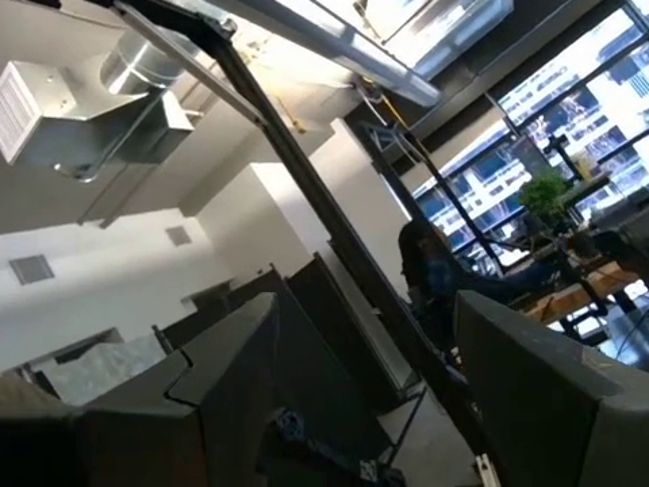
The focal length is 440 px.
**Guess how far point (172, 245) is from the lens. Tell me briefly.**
Point (172, 245) is at a depth of 444.5 centimetres.

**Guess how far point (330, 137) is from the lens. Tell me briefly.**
Point (330, 137) is at a depth of 510.3 centimetres.

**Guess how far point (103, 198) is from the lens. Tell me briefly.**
Point (103, 198) is at a depth of 372.7 centimetres.

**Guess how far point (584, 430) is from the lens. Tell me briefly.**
Point (584, 430) is at a depth of 6.2 centimetres.

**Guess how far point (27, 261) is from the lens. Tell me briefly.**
Point (27, 261) is at a depth of 331.8 centimetres.

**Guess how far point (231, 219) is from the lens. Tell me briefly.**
Point (231, 219) is at a depth of 486.8 centimetres.

